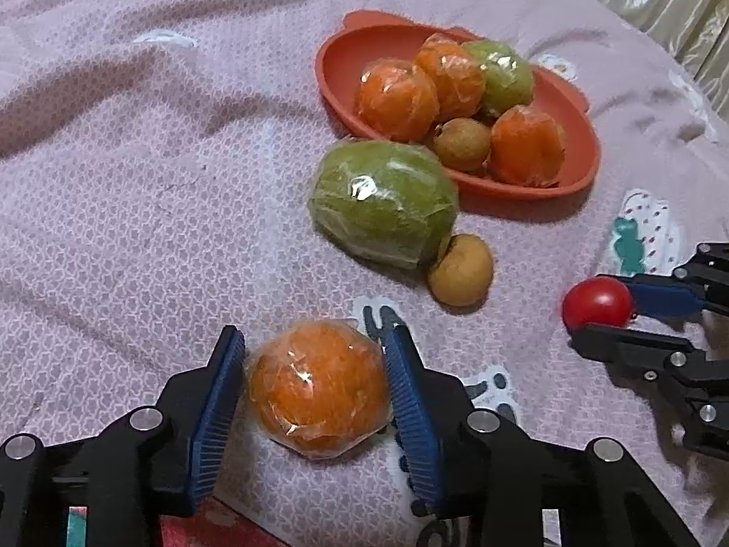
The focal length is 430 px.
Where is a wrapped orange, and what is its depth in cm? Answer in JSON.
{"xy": [318, 390], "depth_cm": 10.5}
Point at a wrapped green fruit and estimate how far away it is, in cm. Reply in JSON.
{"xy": [383, 203], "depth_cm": 13.8}
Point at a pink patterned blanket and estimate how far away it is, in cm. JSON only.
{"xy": [68, 180], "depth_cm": 15.6}
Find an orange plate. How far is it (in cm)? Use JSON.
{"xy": [337, 84], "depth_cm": 20.3}
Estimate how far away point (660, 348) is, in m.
0.125
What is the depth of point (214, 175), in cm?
16.9
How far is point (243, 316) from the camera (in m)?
0.134
